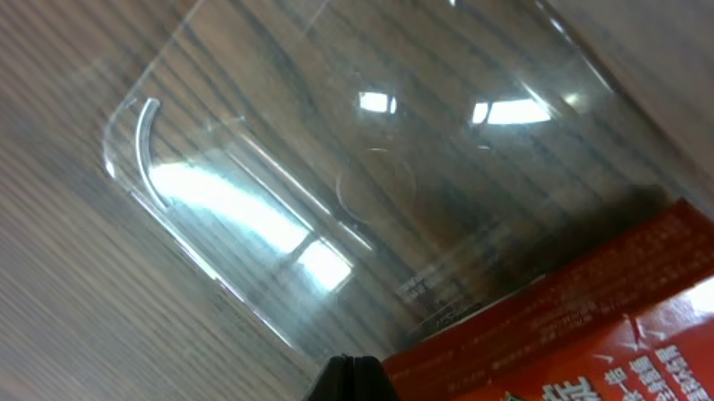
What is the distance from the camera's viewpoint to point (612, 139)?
0.113 metres

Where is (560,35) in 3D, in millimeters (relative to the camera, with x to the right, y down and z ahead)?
(46, -37, 108)

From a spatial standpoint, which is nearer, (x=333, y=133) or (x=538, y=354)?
(x=538, y=354)

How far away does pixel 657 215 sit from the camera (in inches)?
4.29

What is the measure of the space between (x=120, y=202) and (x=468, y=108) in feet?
0.336

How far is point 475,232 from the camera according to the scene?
0.125 meters

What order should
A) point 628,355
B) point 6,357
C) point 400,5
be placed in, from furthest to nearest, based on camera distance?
point 6,357
point 400,5
point 628,355

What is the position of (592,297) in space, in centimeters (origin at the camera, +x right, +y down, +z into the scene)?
(4.9, 2.0, 9.8)

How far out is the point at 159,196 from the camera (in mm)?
135

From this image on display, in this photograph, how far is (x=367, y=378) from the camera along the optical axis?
80mm

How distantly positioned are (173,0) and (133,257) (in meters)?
0.076

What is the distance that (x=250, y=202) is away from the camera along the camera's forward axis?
5.16 inches

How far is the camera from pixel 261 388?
0.496 feet

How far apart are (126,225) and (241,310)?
0.043m

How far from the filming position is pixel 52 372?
0.534 ft

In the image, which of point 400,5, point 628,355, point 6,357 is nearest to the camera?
point 628,355

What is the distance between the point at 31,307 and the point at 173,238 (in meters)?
0.064

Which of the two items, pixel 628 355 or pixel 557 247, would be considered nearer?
pixel 628 355

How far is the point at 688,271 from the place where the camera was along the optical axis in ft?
0.284

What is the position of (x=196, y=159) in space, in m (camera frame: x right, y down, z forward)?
(-0.045, -0.011, 0.129)

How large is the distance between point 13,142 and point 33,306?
0.057 m

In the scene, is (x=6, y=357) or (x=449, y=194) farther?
(x=6, y=357)

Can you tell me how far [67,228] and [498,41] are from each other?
0.135 meters
